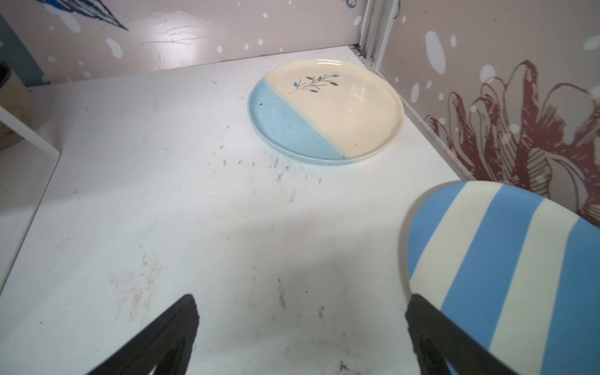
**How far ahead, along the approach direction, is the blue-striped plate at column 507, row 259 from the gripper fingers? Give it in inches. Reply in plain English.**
The along-axis distance from the fingertips to the blue-striped plate at column 507, row 259 works out to 3.1 in.

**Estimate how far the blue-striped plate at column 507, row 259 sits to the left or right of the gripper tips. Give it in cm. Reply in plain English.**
The lateral move that lines the hand up with the blue-striped plate at column 507, row 259 is 18.4 cm right.

